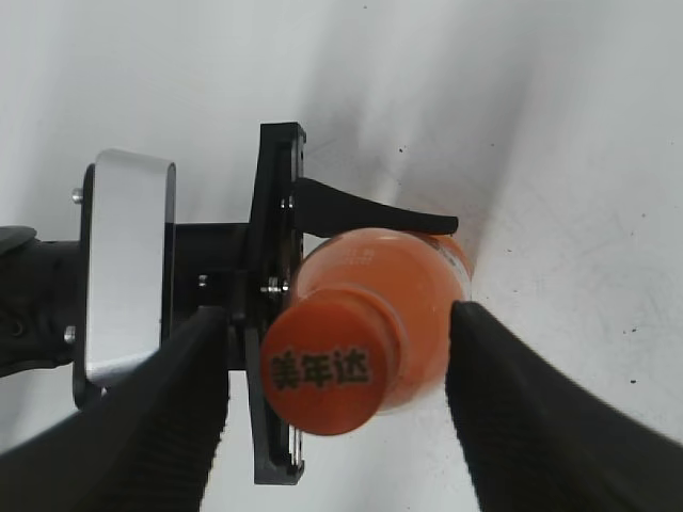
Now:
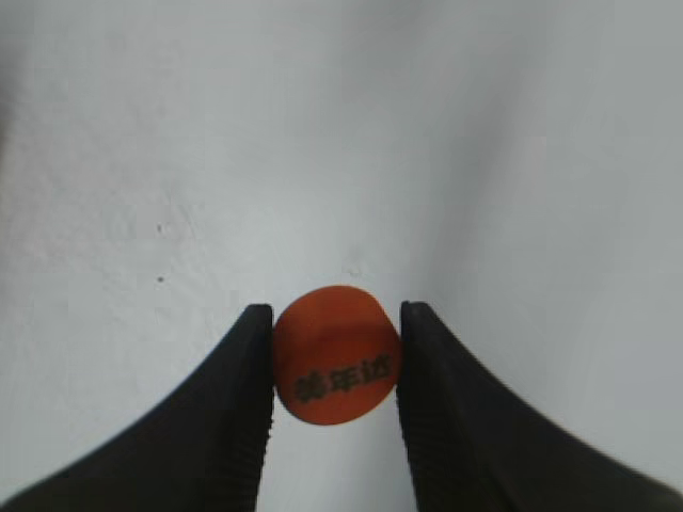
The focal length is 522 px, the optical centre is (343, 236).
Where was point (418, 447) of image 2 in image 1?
on the gripper
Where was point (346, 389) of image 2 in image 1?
moved
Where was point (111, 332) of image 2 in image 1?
hidden
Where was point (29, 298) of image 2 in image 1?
hidden
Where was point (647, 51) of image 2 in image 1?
out of view
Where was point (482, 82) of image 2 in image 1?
out of view
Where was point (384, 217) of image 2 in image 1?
out of view
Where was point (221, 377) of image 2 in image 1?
on the gripper
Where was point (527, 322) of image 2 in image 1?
out of view
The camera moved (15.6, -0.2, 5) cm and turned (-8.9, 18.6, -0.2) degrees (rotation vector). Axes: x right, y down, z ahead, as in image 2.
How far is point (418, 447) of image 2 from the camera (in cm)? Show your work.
Match in image 1: it moves with the camera, so can't triangulate
Estimated depth ≈ 9.8 cm
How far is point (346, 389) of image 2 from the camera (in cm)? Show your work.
Match in image 1: it moved, so can't triangulate
Estimated depth ≈ 11.1 cm
